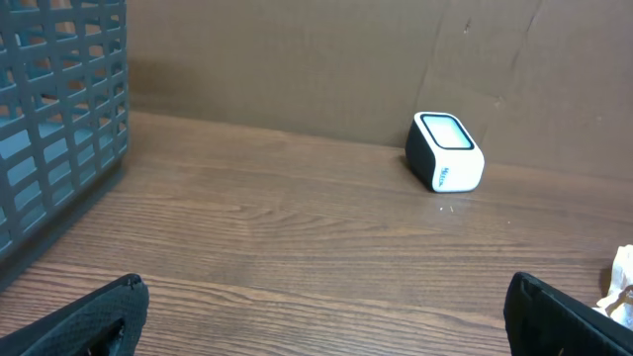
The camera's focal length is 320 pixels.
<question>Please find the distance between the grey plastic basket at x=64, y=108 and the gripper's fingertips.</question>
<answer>29.9 centimetres</answer>
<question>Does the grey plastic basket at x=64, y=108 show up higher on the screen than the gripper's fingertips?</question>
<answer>yes</answer>
